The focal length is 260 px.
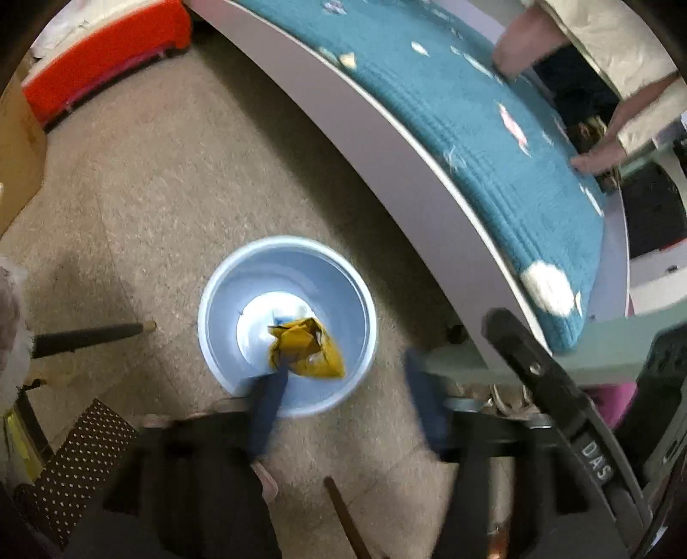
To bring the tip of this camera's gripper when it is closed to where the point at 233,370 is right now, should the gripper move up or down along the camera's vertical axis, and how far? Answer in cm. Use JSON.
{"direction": "down", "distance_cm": 9.6}

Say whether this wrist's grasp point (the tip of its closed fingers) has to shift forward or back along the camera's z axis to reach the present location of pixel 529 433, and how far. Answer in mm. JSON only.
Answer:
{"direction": "back", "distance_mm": 68}

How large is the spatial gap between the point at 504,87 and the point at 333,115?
1.791ft

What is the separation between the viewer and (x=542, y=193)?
32.6cm

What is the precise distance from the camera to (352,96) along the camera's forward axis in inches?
12.50

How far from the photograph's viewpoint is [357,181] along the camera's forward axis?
2.410 ft

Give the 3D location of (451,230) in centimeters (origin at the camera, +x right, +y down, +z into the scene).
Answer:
(14.3, -7.7, 33.2)

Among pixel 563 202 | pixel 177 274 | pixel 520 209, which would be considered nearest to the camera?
pixel 520 209

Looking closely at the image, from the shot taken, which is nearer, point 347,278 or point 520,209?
point 520,209

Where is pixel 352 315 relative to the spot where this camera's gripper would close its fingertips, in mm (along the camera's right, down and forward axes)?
(11, 10, 295)

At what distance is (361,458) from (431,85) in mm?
802

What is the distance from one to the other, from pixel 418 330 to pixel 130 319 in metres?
0.741

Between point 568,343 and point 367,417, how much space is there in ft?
1.593

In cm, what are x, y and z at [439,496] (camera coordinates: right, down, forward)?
(29.1, 65.0, 59.7)

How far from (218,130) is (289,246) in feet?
1.955

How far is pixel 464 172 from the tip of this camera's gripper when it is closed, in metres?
0.278

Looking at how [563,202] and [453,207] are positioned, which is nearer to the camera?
[453,207]

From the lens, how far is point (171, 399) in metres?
0.466

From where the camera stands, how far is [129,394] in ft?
1.406

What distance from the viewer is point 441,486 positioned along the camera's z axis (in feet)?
1.993

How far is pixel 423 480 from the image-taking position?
598mm

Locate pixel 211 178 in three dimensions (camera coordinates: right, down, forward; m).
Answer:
(-0.365, -0.297, 0.608)

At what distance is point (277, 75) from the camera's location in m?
0.407

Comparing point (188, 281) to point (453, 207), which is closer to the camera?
point (453, 207)

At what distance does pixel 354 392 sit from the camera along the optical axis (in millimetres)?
603

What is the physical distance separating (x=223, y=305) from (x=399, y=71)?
0.468 metres

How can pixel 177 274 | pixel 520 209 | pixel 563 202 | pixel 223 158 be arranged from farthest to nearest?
pixel 223 158, pixel 177 274, pixel 563 202, pixel 520 209
